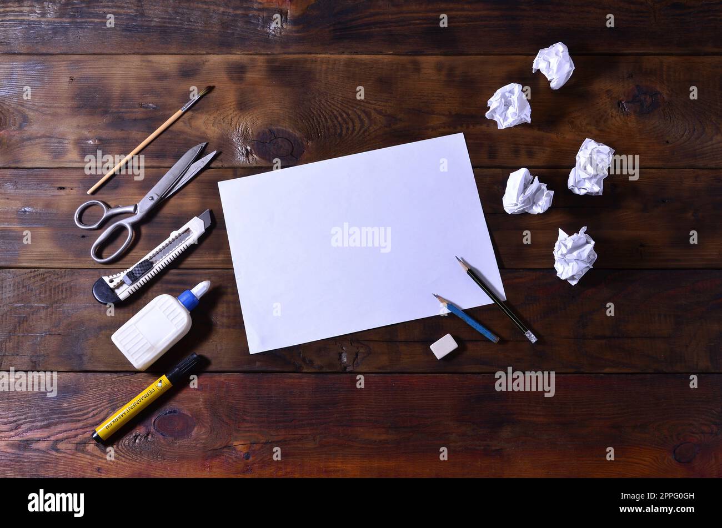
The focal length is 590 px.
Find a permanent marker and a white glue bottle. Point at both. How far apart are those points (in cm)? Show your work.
Permanent marker: at (144, 398), depth ≈ 66.6 cm
White glue bottle: at (158, 326), depth ≈ 66.3 cm
Difference across the image ≈ 8.3 cm
Depth difference = 66.6 - 66.3 = 0.3 cm
Total distance = √(difference across the image² + depth difference²) = √(8.3² + 0.3²) = 8.3 cm
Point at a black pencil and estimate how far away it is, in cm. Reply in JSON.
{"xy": [497, 301], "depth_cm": 68.5}
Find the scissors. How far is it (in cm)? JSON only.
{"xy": [143, 205], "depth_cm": 68.2}
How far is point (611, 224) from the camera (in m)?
0.705
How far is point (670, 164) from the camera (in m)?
0.712
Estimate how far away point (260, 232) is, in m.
0.694
